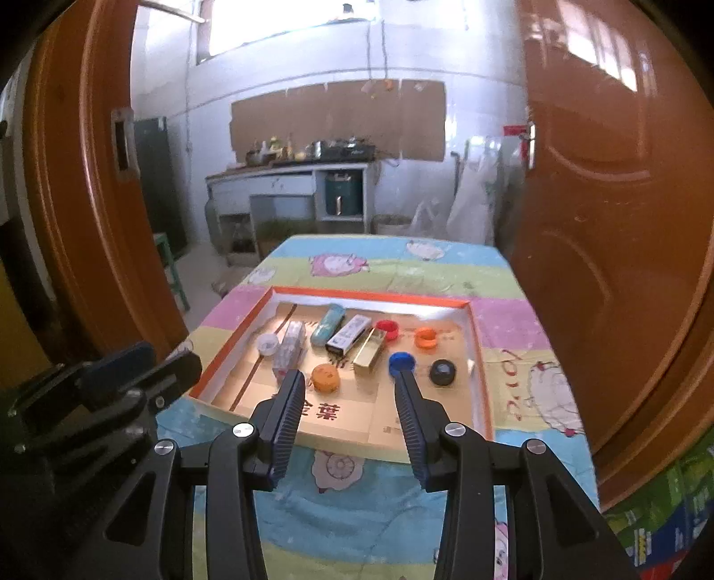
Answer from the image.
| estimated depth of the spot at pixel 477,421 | 23.6 centimeters |
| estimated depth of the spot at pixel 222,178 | 167.2 centimeters |
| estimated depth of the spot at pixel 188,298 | 174.0 centimeters |
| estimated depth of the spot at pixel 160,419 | 24.3 centimeters |
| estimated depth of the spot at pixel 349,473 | 20.9 centimeters |
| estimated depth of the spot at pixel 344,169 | 161.5 centimeters |
